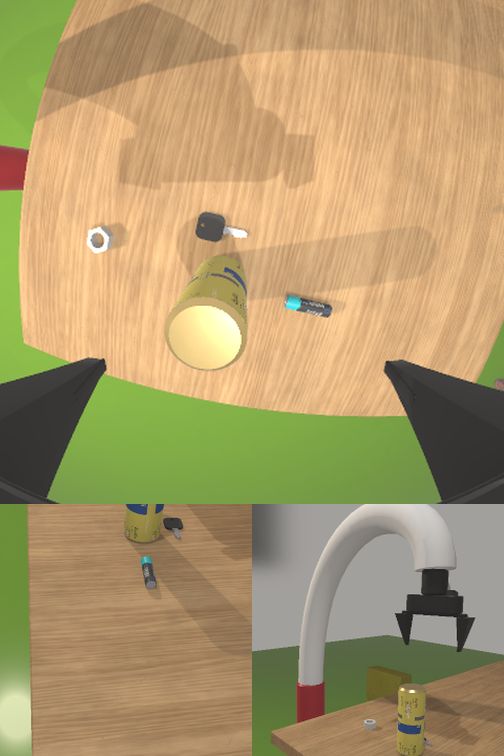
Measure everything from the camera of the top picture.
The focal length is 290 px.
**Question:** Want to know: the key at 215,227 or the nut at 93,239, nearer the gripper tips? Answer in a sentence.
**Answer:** Checking the key at 215,227 against the nut at 93,239, the one nearer my gripper is the key.

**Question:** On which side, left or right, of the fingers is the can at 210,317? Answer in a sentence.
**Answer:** From the hand's current position, the can at 210,317 is to the left.

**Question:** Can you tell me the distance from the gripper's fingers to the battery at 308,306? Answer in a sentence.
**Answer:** Right now, the battery at 308,306 is 213 millimeters from the gripper tips.

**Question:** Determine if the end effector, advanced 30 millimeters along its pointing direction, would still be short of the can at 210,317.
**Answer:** Yes.

